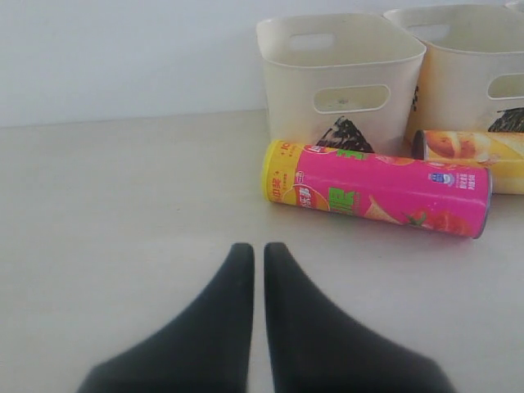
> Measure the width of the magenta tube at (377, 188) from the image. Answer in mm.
Around 62 mm across.
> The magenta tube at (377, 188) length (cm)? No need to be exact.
I'd guess 21 cm.
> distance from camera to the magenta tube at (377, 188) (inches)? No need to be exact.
Depth: 15 in.
